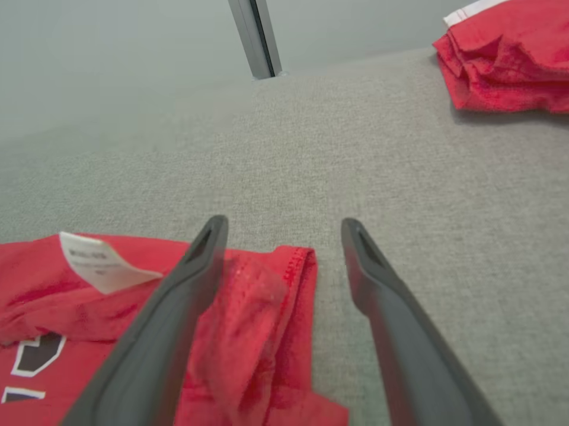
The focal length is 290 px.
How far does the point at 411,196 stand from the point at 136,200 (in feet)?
0.62

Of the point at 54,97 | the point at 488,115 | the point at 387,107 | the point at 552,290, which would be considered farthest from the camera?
the point at 54,97

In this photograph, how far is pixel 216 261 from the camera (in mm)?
88

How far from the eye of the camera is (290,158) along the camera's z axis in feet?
0.67

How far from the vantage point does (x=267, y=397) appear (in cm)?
10.5

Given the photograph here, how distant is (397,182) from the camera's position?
6.66 inches

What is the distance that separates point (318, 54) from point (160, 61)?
329 millimetres

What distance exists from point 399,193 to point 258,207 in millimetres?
83

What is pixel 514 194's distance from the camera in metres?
0.15

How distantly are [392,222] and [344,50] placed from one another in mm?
527

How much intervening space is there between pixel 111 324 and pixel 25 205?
0.21 metres

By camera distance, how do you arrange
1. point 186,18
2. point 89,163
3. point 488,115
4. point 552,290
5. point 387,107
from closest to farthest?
point 552,290
point 488,115
point 387,107
point 89,163
point 186,18

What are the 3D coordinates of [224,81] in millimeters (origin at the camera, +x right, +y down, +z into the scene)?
(-129, -285, 621)

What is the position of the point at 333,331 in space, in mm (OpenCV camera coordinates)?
(21, 51, 126)

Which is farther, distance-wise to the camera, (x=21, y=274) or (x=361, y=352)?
(x=21, y=274)

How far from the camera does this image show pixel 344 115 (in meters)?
0.23

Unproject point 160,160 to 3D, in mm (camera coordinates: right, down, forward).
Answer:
(-104, -44, 243)

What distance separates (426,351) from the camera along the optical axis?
0.210 ft

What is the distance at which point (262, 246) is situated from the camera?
16.0cm

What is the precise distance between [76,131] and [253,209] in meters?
0.31

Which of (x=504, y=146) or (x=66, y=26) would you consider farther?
(x=66, y=26)

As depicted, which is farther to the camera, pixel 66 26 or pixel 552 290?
pixel 66 26

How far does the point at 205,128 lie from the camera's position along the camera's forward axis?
0.878 ft
